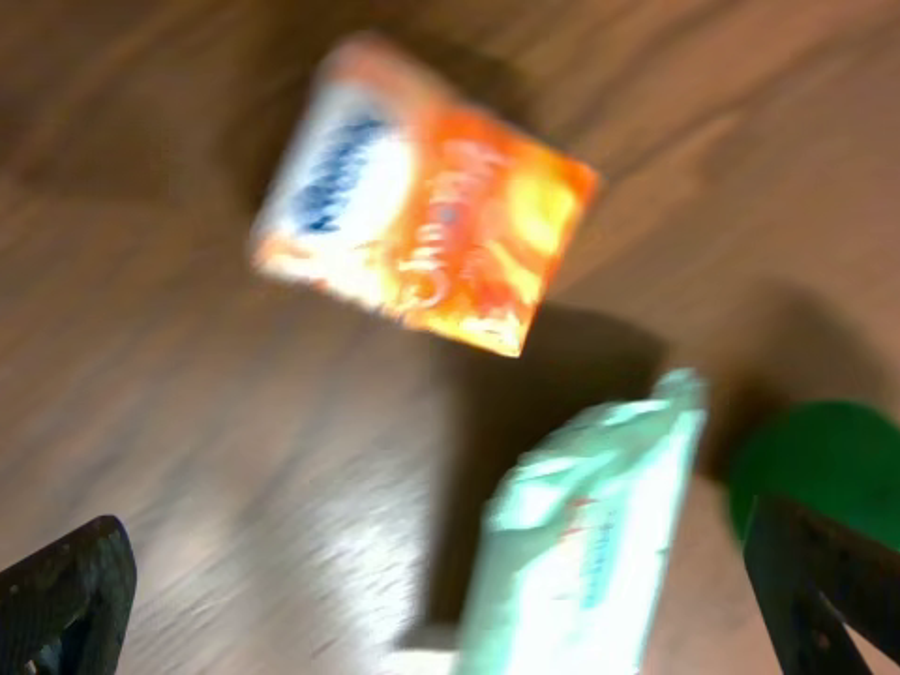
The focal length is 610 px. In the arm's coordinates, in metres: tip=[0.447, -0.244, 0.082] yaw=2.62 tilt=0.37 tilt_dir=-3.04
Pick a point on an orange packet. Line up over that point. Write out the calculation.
Orange packet: pixel (420, 195)
Going straight down, the gripper lands at: (333, 389)
Offset right in the image ≈ 0.017 m
Offset up in the image ≈ 0.056 m
Image right, in the arm's axes = (cos(yaw), sin(yaw)) = (cos(2.62), sin(2.62)) = (-0.867, 0.498)
Image up, in the arm's axes = (-sin(yaw), cos(yaw)) = (-0.498, -0.867)
Move = offset right * image right + offset up * image up = 0.017 * (-0.867, 0.498) + 0.056 * (-0.498, -0.867) = (-0.043, -0.040) m
Target = tip + move = (0.447, -0.244) + (-0.043, -0.040) = (0.404, -0.284) m
Length of the move = sqrt((-0.043)^2 + (-0.040)^2) = 0.059 m
Lined up before the move (within 0.02 m)? 0.059 >= 0.02, so no
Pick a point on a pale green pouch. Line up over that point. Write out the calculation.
Pale green pouch: pixel (570, 546)
Going straight down, the gripper lands at: (333, 389)
Offset right in the image ≈ 0.059 m
Offset up in the image ≈ -0.039 m
Image right, in the arm's axes = (cos(yaw), sin(yaw)) = (cos(2.62), sin(2.62)) = (-0.867, 0.498)
Image up, in the arm's axes = (-sin(yaw), cos(yaw)) = (-0.498, -0.867)
Move = offset right * image right + offset up * image up = 0.059 * (-0.867, 0.498) + (-0.039) * (-0.498, -0.867) = (-0.032, 0.063) m
Target = tip + move = (0.447, -0.244) + (-0.032, 0.063) = (0.415, -0.181) m
Length of the move = sqrt((-0.032)^2 + 0.063^2) = 0.071 m
Lined up before the move (within 0.02 m)? 0.071 >= 0.02, so no
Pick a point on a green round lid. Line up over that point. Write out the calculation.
Green round lid: pixel (852, 490)
Going straight down, the gripper lands at: (333, 389)
Offset right in the image ≈ 0.151 m
Offset up in the image ≈ -0.031 m
Image right, in the arm's axes = (cos(yaw), sin(yaw)) = (cos(2.62), sin(2.62)) = (-0.867, 0.498)
Image up, in the arm's axes = (-sin(yaw), cos(yaw)) = (-0.498, -0.867)
Move = offset right * image right + offset up * image up = 0.151 * (-0.867, 0.498) + (-0.031) * (-0.498, -0.867) = (-0.115, 0.102) m
Target = tip + move = (0.447, -0.244) + (-0.115, 0.102) = (0.332, -0.142) m
Length of the move = sqrt((-0.115)^2 + 0.102^2) = 0.154 m
Lined up before the move (within 0.02 m)? 0.154 >= 0.02, so no
